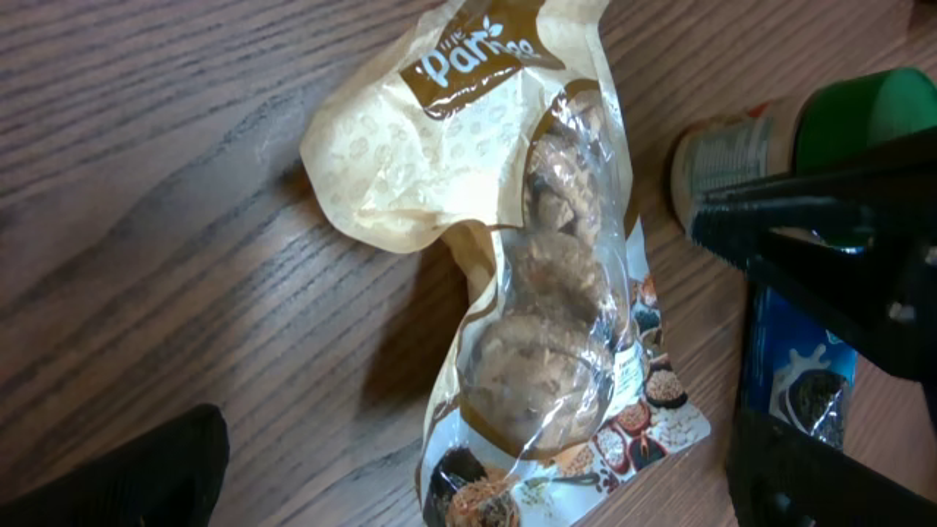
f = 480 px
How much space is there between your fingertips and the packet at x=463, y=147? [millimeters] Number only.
93
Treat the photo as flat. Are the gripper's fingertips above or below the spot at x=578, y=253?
below
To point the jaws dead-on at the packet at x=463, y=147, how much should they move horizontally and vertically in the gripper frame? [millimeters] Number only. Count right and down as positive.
[-1, -38]
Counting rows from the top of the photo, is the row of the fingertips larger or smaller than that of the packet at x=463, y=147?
larger
